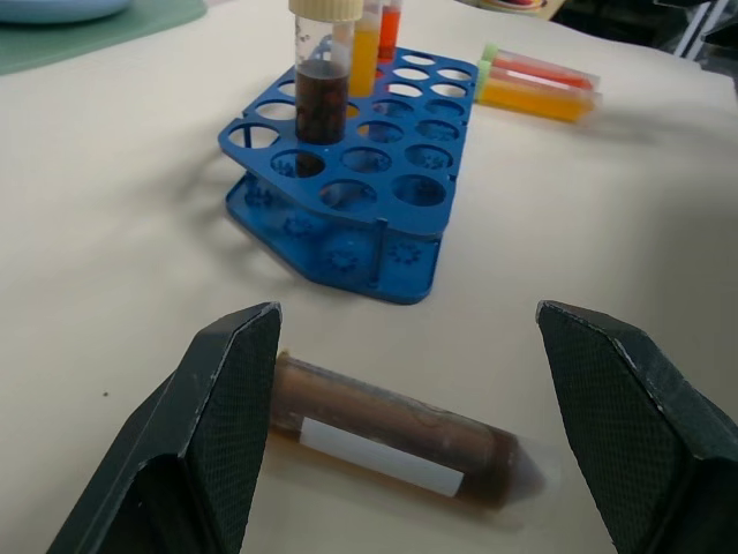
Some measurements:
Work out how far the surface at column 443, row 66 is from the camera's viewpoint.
34.1 centimetres
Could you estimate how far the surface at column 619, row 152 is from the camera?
38.2 centimetres
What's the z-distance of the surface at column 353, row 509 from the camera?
15.5 centimetres
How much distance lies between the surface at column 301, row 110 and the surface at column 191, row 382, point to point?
19.7 centimetres
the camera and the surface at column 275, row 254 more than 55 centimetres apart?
No
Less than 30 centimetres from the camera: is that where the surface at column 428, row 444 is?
Yes
